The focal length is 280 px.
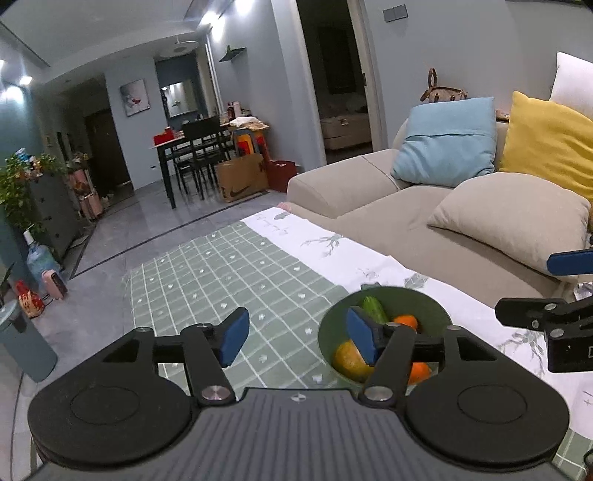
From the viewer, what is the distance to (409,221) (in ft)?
2.468

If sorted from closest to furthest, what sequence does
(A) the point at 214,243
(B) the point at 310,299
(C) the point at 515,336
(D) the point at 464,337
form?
(D) the point at 464,337, (C) the point at 515,336, (B) the point at 310,299, (A) the point at 214,243

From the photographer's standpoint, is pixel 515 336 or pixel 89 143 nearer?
pixel 515 336

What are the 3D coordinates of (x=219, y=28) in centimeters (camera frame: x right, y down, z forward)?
(-103.1, -289.8, 268.9)

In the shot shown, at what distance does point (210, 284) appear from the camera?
0.671m

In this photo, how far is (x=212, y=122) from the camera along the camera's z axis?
2.613 m

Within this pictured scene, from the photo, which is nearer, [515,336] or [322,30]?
[515,336]

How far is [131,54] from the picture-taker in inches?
117.20

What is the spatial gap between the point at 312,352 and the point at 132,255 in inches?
81.37

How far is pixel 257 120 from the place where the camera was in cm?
264.0

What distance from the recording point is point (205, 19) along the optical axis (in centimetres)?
265.2

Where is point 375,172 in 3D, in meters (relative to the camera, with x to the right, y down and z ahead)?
(0.312, -0.301, 1.062)

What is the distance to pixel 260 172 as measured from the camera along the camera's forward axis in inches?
100.84

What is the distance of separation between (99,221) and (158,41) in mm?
2849

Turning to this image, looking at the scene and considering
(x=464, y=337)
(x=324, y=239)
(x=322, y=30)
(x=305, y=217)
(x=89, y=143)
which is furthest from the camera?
(x=89, y=143)

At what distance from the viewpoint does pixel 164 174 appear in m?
2.792

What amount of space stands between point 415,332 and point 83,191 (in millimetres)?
5156

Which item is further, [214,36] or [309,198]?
[214,36]

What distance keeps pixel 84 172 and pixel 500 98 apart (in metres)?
5.389

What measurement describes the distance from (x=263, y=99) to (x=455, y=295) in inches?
108.29

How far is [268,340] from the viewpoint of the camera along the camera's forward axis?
0.479m

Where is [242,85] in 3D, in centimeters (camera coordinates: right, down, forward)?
(-65.9, -193.0, 284.0)

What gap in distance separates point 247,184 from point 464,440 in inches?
103.34
